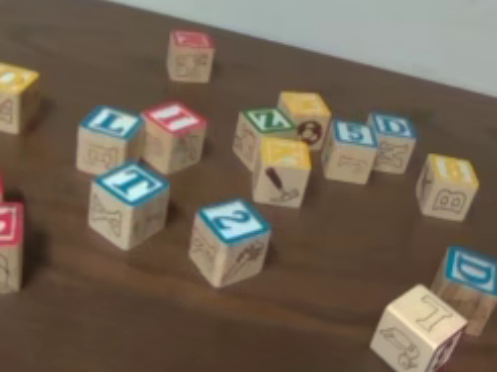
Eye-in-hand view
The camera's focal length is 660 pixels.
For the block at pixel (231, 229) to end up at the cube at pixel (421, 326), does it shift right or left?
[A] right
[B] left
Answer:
A
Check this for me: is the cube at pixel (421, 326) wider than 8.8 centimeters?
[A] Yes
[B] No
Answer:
B
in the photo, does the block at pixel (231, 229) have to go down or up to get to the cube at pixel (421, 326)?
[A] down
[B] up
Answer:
A
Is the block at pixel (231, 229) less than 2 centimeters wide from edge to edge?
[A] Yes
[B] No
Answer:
B
